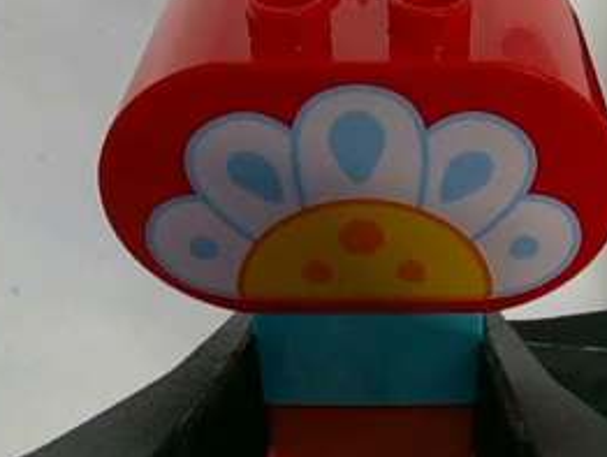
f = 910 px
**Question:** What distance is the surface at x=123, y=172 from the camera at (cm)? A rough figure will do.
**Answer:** Roughly 11 cm.

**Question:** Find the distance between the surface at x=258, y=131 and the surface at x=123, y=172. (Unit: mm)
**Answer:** Roughly 17 mm.

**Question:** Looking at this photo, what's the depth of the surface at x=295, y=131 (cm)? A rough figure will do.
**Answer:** Roughly 10 cm.

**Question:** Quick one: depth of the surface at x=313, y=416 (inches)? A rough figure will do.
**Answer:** Roughly 5 in.

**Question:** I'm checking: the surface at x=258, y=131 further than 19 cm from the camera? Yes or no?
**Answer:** No.

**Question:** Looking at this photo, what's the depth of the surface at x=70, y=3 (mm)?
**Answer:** Roughly 309 mm.

